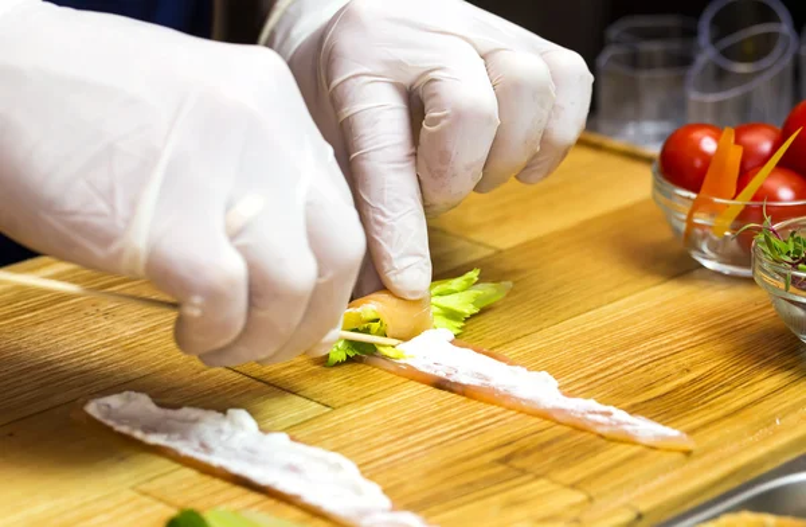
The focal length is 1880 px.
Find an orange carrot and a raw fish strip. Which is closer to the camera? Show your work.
Orange carrot: pixel (718, 179), depth ≈ 91.6 cm
Raw fish strip: pixel (519, 389), depth ≈ 80.5 cm
Compare the depths: 80.5 < 91.6
Closer to the camera: raw fish strip
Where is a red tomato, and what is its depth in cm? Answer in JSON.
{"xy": [689, 155], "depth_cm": 93.3}
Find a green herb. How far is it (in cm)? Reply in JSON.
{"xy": [442, 311], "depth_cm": 88.3}
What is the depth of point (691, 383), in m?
0.82
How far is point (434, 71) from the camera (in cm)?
86.2
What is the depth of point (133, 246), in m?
0.73
